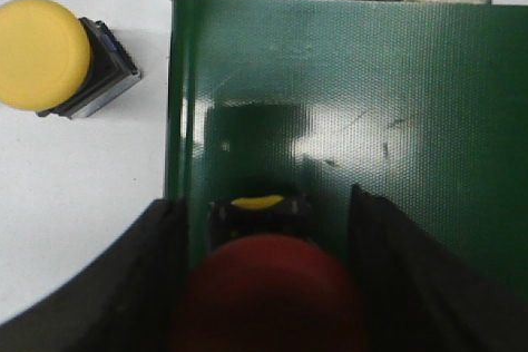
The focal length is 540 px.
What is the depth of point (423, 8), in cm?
19.0
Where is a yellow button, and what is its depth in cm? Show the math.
Pixel: (31, 50)
Endpoints: (1, 101), (63, 7)
Apparent size = √((63 - 1)² + (101 - 7)²) = 113 px
Real size ≈ 3.7 cm
Depth = focal length · real size / apparent size = 540 · 3.7 / 113 = 17.7 cm
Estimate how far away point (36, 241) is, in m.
0.25
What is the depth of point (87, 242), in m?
0.25
